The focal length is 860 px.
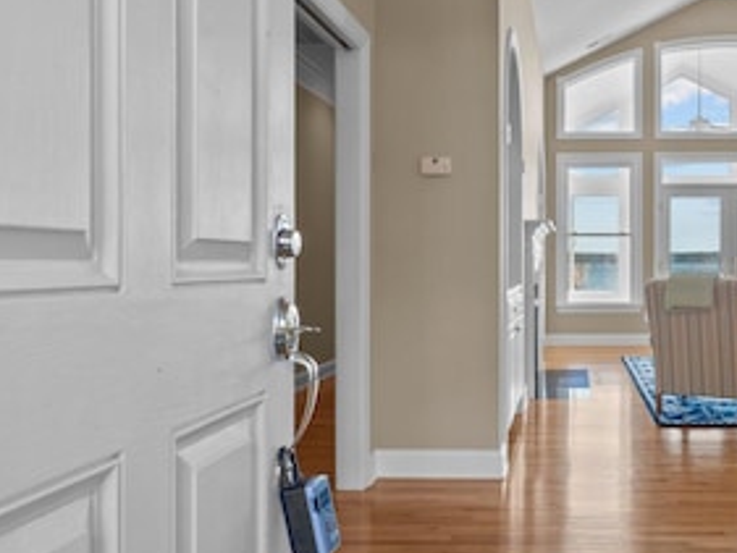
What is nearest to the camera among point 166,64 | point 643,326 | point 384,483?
point 166,64

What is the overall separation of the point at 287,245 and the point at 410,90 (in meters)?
2.86

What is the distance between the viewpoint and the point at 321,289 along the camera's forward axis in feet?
23.8

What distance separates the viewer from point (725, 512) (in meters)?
3.15

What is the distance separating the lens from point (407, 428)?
12.9ft

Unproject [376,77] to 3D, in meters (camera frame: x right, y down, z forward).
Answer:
(0.06, -0.90, 3.97)

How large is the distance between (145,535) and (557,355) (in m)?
8.21

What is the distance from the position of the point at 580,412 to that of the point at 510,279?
4.24ft

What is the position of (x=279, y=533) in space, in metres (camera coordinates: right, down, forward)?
(-0.12, 0.37, 1.28)

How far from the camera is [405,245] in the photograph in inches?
155

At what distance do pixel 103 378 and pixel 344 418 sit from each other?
305 centimetres

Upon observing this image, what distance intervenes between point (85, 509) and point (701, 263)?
9.51 meters

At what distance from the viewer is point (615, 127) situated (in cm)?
961

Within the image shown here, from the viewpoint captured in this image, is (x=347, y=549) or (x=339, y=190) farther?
(x=339, y=190)

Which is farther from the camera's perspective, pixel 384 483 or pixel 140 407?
pixel 384 483

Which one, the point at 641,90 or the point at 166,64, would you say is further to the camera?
the point at 641,90

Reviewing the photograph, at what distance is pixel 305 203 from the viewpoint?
23.3 ft

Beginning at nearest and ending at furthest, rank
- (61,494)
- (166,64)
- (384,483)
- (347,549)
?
(61,494), (166,64), (347,549), (384,483)

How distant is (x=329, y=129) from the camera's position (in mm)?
7602

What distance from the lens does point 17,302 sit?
28.1 inches

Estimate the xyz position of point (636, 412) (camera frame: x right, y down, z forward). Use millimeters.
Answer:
(1735, 889, 5361)

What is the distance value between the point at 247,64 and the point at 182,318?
0.37 meters

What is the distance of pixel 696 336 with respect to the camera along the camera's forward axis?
4.85 m
